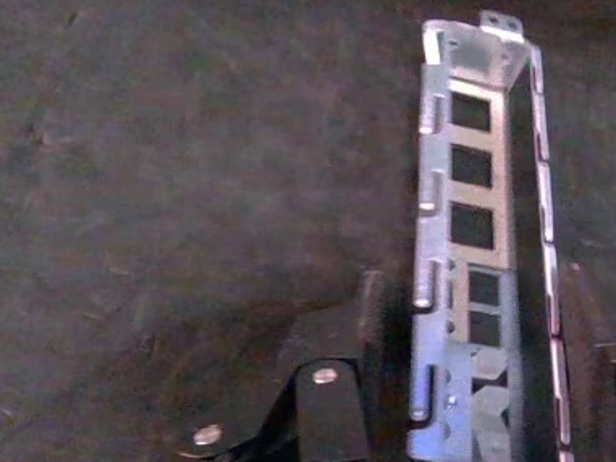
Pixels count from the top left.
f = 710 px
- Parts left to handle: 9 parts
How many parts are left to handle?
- There are 9 parts left to handle.
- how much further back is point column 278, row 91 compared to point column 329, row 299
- 2.7 cm
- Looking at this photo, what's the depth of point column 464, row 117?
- 20.2 cm
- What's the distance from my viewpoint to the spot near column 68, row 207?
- 17.8 cm
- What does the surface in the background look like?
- It is a plain, dark surface with a few faint marks.
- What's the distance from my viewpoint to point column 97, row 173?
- 18.4 cm
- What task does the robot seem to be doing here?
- It seems to be reaching to grasp a metal part between its gripper fingers.
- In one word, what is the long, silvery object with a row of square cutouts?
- Bracket
